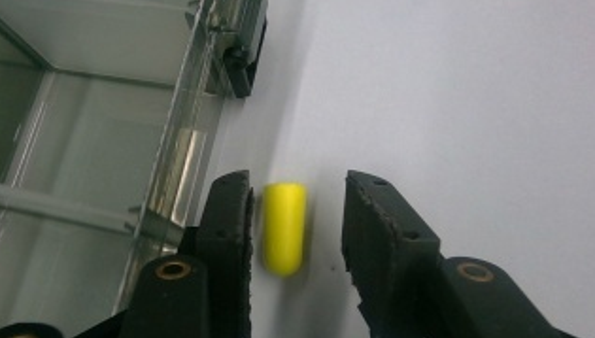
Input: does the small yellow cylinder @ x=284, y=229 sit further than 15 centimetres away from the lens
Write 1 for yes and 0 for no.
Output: 0
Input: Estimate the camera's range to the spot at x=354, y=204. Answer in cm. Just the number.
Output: 9.2
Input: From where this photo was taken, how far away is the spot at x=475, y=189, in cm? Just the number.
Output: 12.4
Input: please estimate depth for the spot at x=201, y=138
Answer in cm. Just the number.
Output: 12.7
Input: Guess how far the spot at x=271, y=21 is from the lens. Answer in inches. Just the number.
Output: 5.5
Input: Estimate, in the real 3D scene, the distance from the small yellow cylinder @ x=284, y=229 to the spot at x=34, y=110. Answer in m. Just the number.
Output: 0.092
